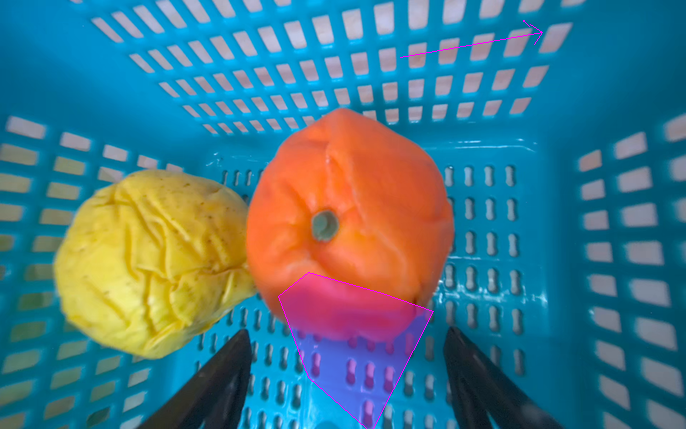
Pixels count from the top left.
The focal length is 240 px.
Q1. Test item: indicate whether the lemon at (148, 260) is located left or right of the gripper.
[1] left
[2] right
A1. 1

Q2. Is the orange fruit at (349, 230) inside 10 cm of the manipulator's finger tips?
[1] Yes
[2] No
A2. 1

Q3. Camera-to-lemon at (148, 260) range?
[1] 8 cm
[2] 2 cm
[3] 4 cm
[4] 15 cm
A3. 1

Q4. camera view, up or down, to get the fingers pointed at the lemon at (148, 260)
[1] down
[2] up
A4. 2

